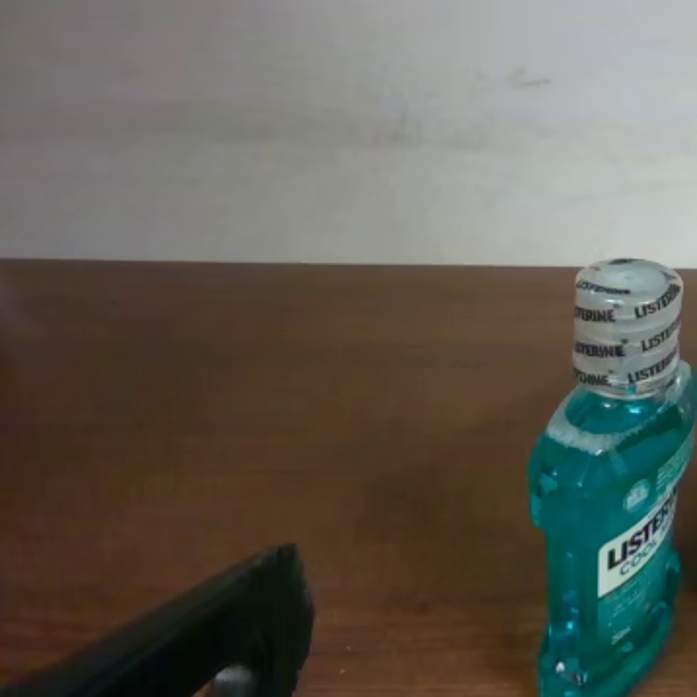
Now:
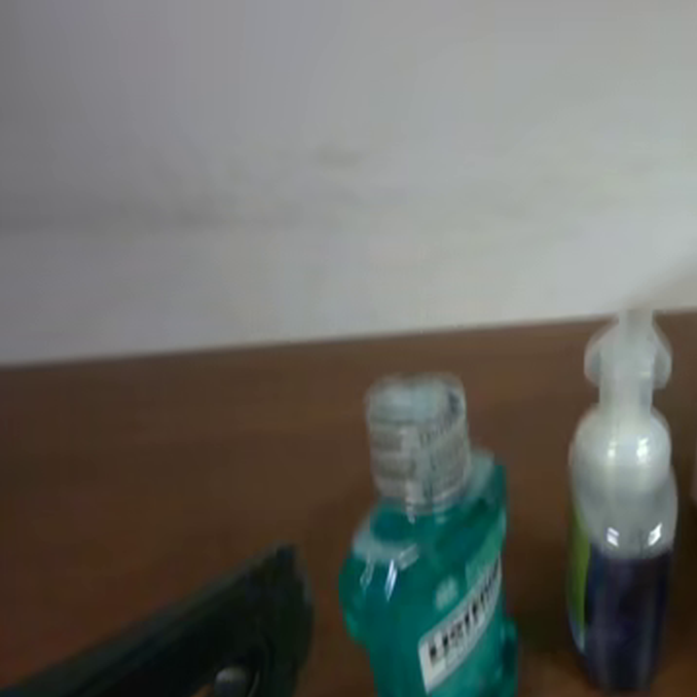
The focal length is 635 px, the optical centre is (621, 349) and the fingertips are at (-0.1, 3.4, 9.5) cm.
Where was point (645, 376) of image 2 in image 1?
out of view
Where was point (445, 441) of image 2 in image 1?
[659, 323]
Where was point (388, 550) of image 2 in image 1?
[582, 434]
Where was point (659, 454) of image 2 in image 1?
out of view
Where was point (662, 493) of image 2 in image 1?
out of view
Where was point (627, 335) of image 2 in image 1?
out of view
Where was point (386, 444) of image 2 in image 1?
[596, 314]
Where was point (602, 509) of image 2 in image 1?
out of view
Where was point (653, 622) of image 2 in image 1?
out of view
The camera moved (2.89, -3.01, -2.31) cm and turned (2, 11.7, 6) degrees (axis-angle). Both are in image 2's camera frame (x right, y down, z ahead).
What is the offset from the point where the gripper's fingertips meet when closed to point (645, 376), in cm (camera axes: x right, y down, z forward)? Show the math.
Match in image 1: out of view, so can't triangulate
Depth by eye ≈ 25.0 cm
Right of the camera = (x − centre x) × depth ÷ focal length = (645 − 621) × 25.0 ÷ 635 = 0.9 cm
Down from the camera = (y − centre y) × depth ÷ focal length = (376 − 349) × 25.0 ÷ 635 = 1.1 cm
From the fingertips = (right, down, depth) − fingertips = (0.9, 1.1, 25.0) − (-0.1, 3.4, 9.5) = (1.0, -2.3, 15.5) cm
Would closing now pinch that exact spot? no
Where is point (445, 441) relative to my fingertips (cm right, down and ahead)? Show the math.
Match in image 1: (659, 323)
Lens distortion: small
With the camera's turn undone = (659, 323) rotated by (-2, -11.7, -6) degrees = (527, 348)
Disparity in y = 348 − 441 = -93 px
Pixels from centre = 348 − 349 = -1 px
Depth = (focal length × move down − pixels from centre × move ahead) ÷ disparity = (635 × (-3.01) − (-1) × (-2.31)) ÷ (-93) = (-1911.35 − 2.31) ÷ (-93) = -1913.66 ÷ (-93) = 20.6 cm
Right of the camera = (x − centre x) × depth ÷ focal length = (445 − 621) × 20.6 ÷ 635 = -5.7 cm
Down from the camera = (y − centre y) × depth ÷ focal length = (441 − 349) × 20.6 ÷ 635 = 3.0 cm
From the fingertips = (right, down, depth) − fingertips = (-5.7, 3.0, 20.6) − (-0.1, 3.4, 9.5) = (-5.6, -0.4, 11.1) cm
Would closing now pinch that exact spot? no
